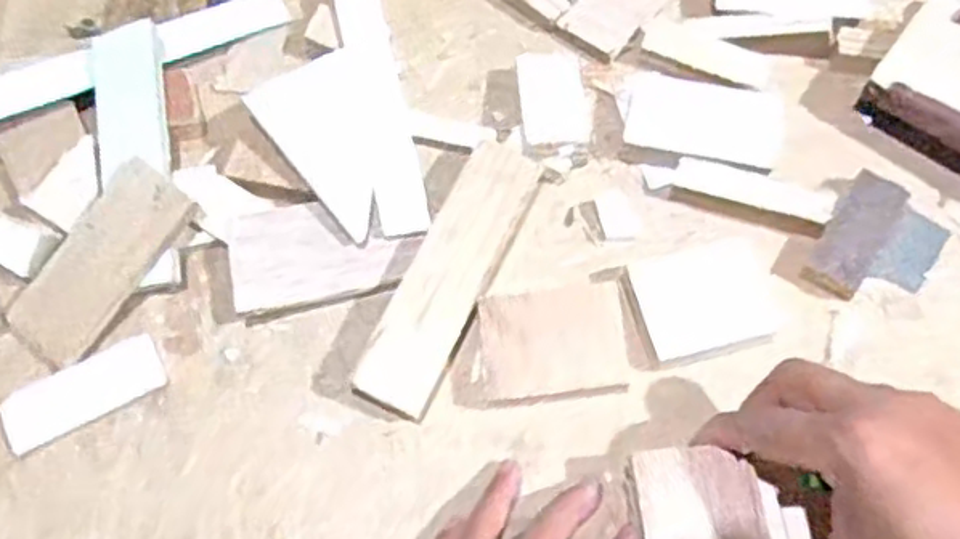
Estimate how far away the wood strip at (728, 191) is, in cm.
46.7
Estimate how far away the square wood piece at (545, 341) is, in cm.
43.8
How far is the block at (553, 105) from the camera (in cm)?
49.3
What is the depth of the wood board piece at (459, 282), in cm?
44.0
